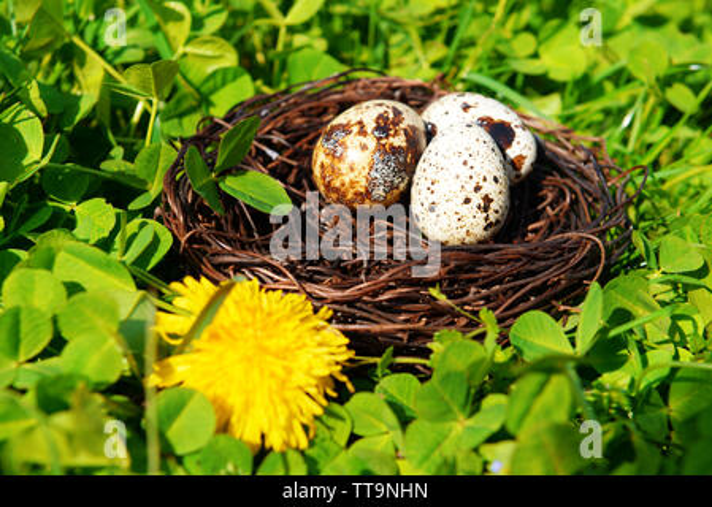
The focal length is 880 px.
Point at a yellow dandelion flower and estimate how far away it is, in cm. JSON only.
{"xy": [264, 366], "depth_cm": 19.1}
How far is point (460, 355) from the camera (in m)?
0.20
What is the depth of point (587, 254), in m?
0.23
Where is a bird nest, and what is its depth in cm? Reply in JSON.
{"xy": [390, 290], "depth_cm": 22.0}
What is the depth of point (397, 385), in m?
0.21
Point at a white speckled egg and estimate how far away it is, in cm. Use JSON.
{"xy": [460, 187], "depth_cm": 23.9}
